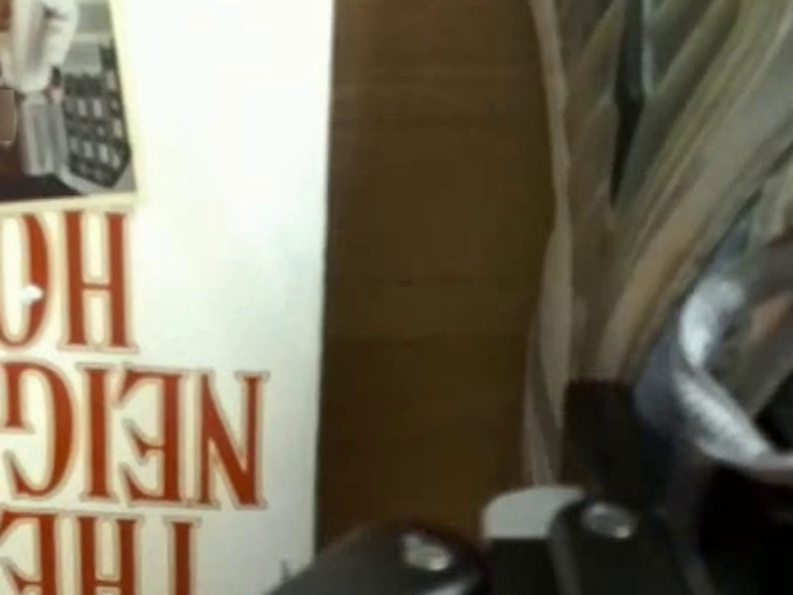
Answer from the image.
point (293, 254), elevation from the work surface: 46 mm
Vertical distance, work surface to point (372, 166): 0 mm
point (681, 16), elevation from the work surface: 74 mm
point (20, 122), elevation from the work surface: 48 mm
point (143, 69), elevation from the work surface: 47 mm
